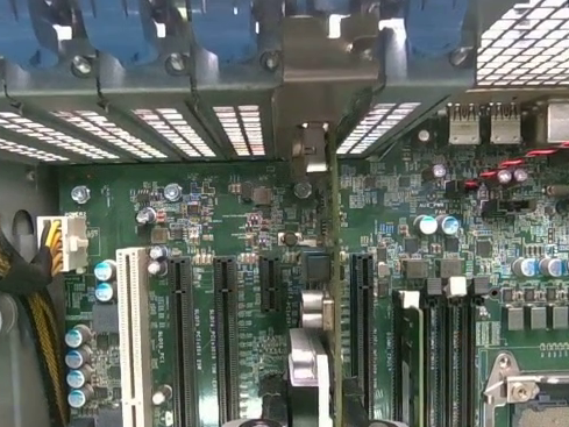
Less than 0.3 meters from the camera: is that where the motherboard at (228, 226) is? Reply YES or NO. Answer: YES.
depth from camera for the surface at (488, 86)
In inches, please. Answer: 6.9 inches.
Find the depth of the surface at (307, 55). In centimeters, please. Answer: 9.9 centimeters.
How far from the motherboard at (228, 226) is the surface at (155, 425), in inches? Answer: 3.8 inches.
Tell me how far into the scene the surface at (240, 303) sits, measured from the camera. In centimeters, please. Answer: 20.8 centimeters.
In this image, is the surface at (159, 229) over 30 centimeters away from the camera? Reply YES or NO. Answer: NO.
